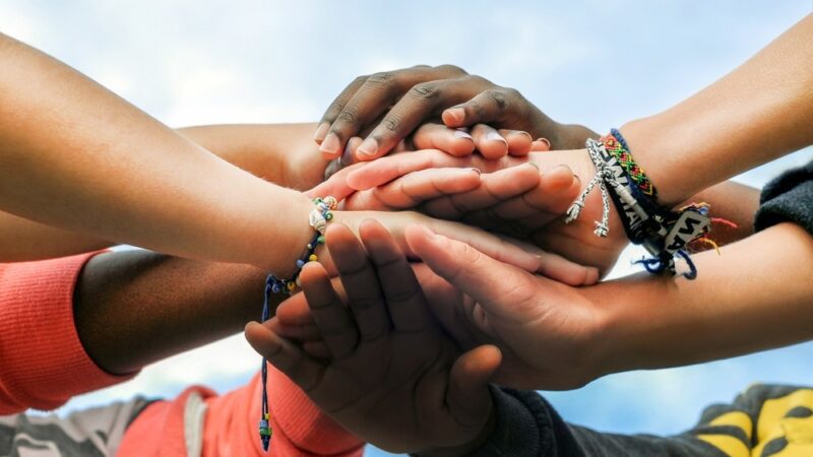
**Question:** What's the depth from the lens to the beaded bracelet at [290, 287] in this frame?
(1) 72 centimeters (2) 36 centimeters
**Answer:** (1)

